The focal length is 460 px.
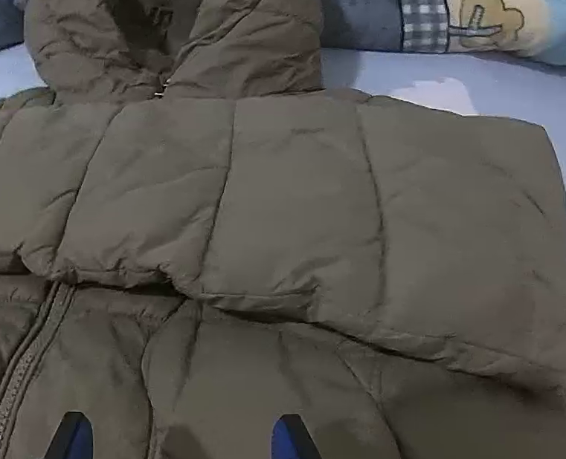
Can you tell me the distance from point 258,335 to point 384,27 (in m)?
0.389

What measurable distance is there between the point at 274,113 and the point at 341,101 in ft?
0.144

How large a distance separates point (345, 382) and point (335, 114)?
0.492 ft

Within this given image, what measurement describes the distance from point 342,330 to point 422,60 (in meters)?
0.390

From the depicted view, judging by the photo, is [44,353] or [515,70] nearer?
[44,353]

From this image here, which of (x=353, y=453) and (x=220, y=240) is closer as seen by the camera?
(x=353, y=453)

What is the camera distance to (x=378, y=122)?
250 mm

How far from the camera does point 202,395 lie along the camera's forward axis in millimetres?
155

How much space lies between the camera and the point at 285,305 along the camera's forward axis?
0.174m

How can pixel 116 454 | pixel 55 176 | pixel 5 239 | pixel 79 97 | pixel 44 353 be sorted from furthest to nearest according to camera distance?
pixel 79 97 → pixel 55 176 → pixel 5 239 → pixel 44 353 → pixel 116 454

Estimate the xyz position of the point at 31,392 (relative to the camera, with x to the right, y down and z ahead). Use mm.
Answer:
(-95, 62, 148)

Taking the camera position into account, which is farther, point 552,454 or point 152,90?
point 152,90

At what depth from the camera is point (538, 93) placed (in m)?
0.442

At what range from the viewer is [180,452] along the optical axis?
138 mm

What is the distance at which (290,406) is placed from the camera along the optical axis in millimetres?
153

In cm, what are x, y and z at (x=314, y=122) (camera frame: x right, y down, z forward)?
(1.8, -5.8, 24.6)

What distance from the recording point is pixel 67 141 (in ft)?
0.751

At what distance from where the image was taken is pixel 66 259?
0.584 feet

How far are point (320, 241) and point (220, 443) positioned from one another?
8.6cm

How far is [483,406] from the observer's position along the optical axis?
159mm

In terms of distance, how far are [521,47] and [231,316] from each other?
1.602 feet

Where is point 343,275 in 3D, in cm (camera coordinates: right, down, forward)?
(2.3, 1.7, 17.3)

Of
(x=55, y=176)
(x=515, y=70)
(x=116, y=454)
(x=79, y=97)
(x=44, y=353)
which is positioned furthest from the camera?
(x=515, y=70)
